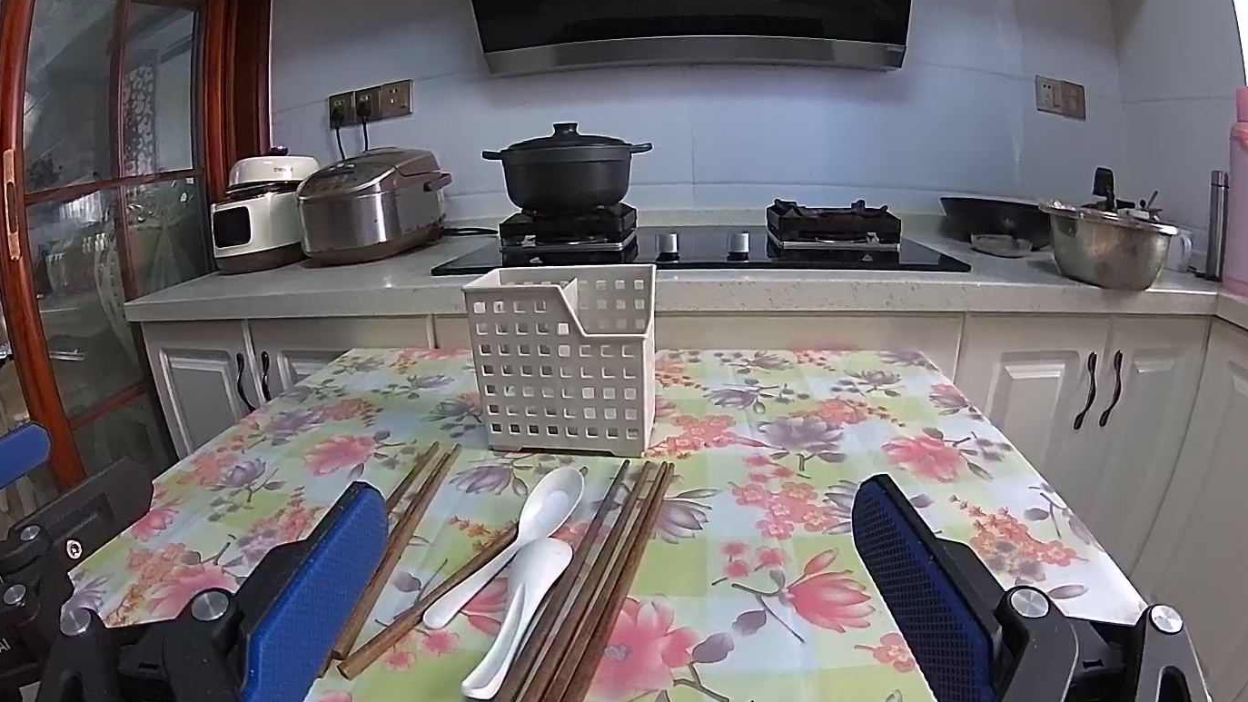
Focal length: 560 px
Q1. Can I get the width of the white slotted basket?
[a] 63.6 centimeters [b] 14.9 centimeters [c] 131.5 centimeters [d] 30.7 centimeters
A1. [b] 14.9 centimeters

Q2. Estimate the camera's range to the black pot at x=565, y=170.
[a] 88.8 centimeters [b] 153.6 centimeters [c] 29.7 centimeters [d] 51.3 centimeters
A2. [a] 88.8 centimeters

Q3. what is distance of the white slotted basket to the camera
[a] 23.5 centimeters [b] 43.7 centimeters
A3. [b] 43.7 centimeters

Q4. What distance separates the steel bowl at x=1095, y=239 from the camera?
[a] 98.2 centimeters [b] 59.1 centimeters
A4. [b] 59.1 centimeters

